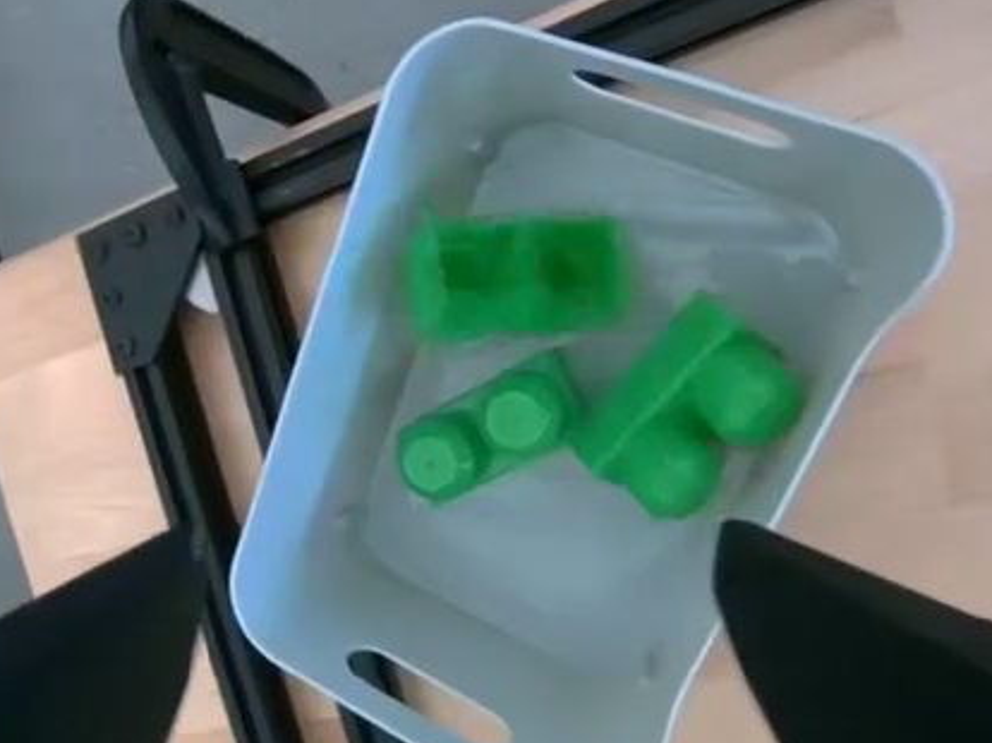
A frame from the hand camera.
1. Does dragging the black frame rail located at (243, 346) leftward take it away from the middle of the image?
Yes
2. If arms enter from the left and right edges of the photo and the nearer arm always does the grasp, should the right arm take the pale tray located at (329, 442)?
No
